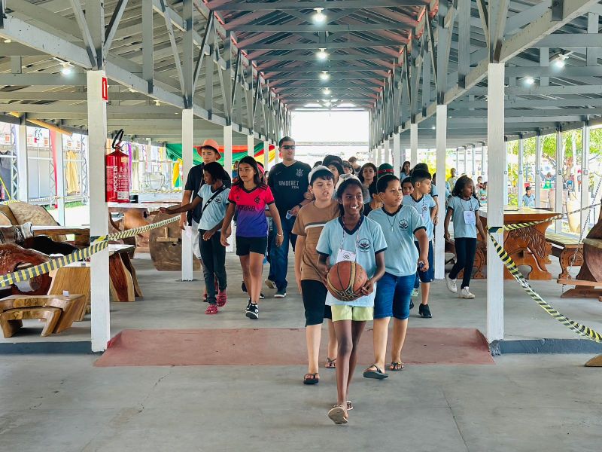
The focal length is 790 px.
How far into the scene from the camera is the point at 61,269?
8500 millimetres

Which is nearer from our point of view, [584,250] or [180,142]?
[584,250]

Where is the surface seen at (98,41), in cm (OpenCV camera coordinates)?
(-177, -162, 695)

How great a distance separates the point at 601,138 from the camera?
47219 mm

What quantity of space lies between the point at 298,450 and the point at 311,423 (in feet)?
1.65

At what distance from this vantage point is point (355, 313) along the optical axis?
5.14 metres

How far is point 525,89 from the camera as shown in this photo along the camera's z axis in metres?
14.5

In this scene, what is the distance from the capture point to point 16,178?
949 inches

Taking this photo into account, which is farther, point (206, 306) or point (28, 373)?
point (206, 306)

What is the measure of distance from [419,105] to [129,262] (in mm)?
15441

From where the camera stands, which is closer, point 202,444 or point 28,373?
point 202,444

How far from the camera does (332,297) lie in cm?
512

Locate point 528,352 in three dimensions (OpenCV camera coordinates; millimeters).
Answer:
(1994, 1111, 6949)

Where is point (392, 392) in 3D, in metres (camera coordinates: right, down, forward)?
(0.65, 1.19, 5.67)

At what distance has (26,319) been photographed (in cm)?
790

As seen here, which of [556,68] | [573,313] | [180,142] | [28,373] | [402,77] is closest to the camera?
[28,373]

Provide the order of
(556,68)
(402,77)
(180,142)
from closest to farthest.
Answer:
1. (556,68)
2. (402,77)
3. (180,142)

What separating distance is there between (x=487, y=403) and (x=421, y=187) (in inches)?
146

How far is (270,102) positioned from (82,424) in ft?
74.3

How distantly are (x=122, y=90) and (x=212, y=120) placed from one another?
5.14 m

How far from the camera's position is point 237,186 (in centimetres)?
819

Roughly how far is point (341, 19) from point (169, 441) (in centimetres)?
1612

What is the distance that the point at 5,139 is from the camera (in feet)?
91.9
